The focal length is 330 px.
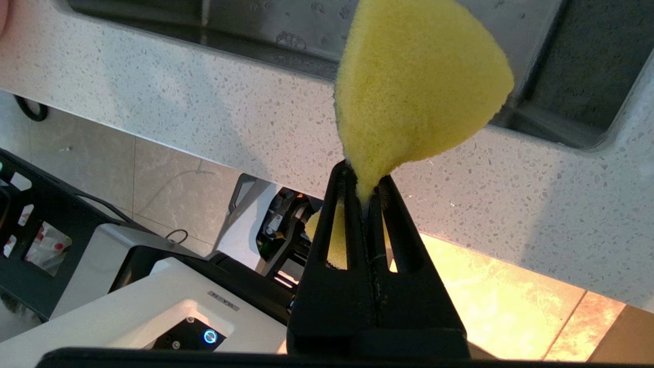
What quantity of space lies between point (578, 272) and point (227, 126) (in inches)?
12.47

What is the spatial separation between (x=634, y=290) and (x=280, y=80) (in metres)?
0.320

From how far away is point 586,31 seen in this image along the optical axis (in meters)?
0.319

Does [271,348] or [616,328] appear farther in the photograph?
[616,328]

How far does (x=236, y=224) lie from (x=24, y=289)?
676 millimetres

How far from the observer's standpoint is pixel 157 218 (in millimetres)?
1462

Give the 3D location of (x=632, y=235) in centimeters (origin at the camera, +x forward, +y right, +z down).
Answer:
(23.6, 22.1, 3.7)

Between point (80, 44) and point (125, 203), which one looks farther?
point (125, 203)

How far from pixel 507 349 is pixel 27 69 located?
1.464 meters

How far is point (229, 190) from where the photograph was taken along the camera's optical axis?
1.341 metres

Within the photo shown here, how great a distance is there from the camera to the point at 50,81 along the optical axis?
0.343 meters

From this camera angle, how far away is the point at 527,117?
0.340 meters

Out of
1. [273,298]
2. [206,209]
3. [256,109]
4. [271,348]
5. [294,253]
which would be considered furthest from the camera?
[206,209]

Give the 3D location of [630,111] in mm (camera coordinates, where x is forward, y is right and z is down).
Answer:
(223, 207, -50)

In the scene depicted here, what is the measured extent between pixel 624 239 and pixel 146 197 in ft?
5.212

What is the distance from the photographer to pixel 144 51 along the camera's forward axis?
0.303m

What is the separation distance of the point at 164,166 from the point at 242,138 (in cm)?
126.2

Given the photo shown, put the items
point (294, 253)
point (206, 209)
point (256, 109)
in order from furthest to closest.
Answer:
point (206, 209)
point (294, 253)
point (256, 109)

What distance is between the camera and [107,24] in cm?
30.7

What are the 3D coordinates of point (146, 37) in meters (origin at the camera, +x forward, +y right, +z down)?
(0.299, -0.167, -0.135)

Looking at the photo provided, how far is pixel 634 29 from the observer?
25.4 cm

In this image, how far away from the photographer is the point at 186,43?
29.5 centimetres

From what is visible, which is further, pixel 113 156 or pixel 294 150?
pixel 113 156
